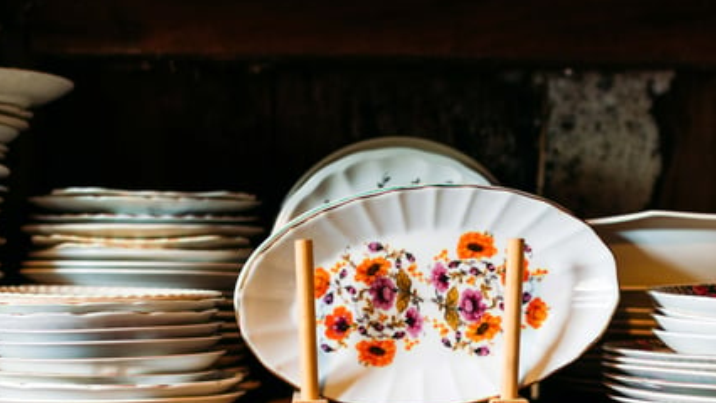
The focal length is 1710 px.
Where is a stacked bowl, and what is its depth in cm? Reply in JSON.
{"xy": [103, 356], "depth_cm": 105.3}
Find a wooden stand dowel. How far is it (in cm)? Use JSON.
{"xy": [306, 338], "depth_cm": 104.4}
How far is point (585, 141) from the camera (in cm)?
131.2
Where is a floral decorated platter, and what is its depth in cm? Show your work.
Pixel: (429, 293)
Endpoints: (237, 309), (614, 276)
Apparent span = sqrt((614 - 237)^2 + (309 - 276)^2) = 378 px
Physical span ≈ 24.0 cm
Distance = focal length * physical span / apparent span = 1710 * 24.0 / 378 = 108.6 cm
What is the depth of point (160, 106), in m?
1.31
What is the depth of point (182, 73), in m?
1.31
